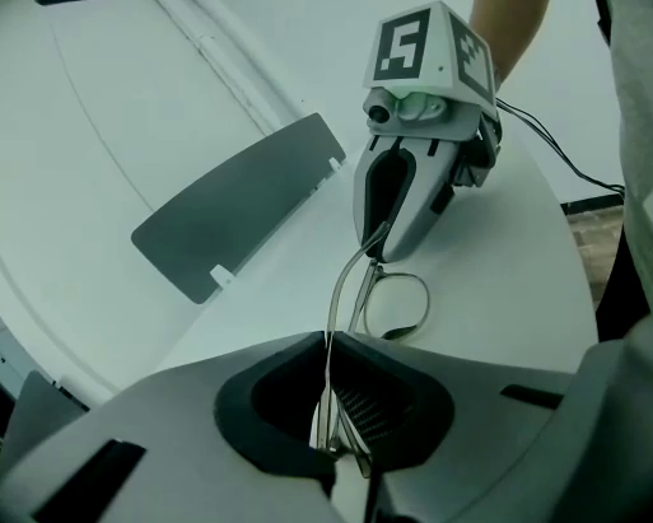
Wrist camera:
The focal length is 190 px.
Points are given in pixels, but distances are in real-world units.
direct distance the point at x=234, y=140–the point at x=402, y=118	28 inches.
the point at x=452, y=314-the point at x=267, y=118 closer to camera	The point at x=452, y=314.
the point at x=402, y=118 depth	5 inches.
depth of the point at x=234, y=140	24 inches.
the point at x=288, y=213 depth	24 inches.
viewer distance to the point at x=466, y=83	3 inches.
depth at the point at x=225, y=75	20 inches.
